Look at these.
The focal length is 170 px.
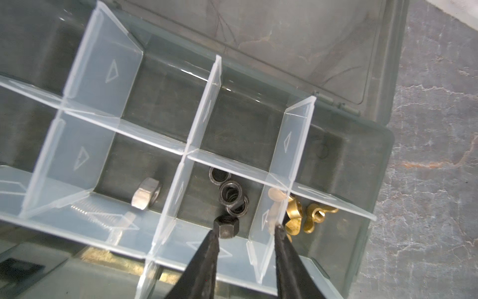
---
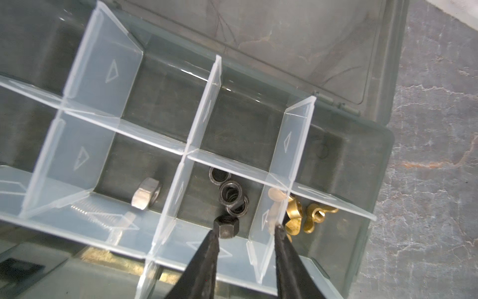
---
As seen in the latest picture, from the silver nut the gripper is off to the right.
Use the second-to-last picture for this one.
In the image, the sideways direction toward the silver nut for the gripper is left.
